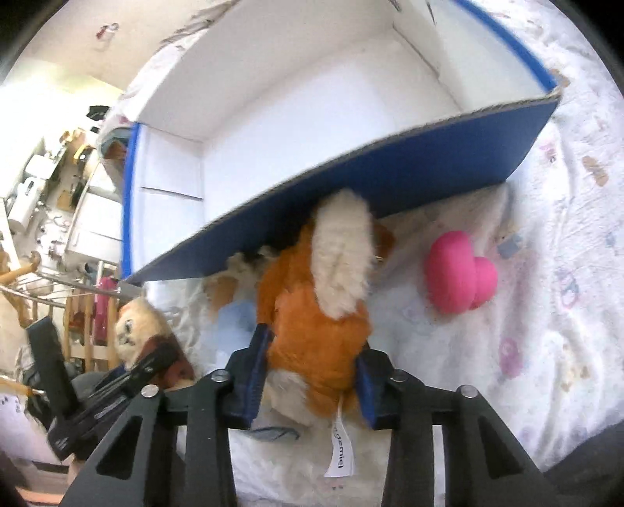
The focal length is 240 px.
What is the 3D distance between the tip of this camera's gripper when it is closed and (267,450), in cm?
13.7

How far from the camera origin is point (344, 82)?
18.3 cm

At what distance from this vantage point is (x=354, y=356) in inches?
3.80

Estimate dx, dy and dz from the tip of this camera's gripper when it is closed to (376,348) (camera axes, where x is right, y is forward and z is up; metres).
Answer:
(0.044, 0.023, -0.016)

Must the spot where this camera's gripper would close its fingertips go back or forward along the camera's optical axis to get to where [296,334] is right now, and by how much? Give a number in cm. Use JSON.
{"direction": "back", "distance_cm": 3.3}

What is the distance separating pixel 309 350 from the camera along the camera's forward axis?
0.312 feet

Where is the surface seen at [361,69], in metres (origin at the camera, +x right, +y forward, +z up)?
(0.051, 0.173, 0.201)

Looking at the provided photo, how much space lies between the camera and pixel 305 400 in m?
0.100

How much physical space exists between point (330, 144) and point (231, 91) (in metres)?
0.162

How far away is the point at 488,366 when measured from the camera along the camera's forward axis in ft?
0.350

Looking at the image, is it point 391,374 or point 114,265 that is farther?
point 114,265

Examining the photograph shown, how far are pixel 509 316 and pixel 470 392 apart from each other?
0.258ft

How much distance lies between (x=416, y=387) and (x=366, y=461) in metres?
0.108

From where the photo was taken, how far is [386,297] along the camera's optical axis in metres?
0.157

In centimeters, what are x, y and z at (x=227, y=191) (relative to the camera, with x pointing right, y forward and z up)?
(-9.9, 26.5, 9.5)

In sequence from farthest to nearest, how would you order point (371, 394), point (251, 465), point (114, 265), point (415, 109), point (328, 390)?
point (114, 265) > point (251, 465) > point (415, 109) > point (328, 390) > point (371, 394)

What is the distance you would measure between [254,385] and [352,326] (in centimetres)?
4.6

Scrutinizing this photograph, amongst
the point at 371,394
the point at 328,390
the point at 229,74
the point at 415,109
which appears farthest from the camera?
the point at 229,74

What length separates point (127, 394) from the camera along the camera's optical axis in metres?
0.112

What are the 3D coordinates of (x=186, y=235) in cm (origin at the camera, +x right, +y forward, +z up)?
(-14.0, 24.3, 3.9)

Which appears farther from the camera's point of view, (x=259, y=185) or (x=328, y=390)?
(x=259, y=185)

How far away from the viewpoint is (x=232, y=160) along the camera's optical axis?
263mm

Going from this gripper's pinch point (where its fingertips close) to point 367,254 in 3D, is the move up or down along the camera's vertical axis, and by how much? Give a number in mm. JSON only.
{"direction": "up", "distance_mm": 43}

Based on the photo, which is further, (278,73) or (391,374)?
(278,73)

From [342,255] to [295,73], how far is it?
26.2cm

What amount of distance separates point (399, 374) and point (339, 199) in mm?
75

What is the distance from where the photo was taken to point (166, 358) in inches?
6.48
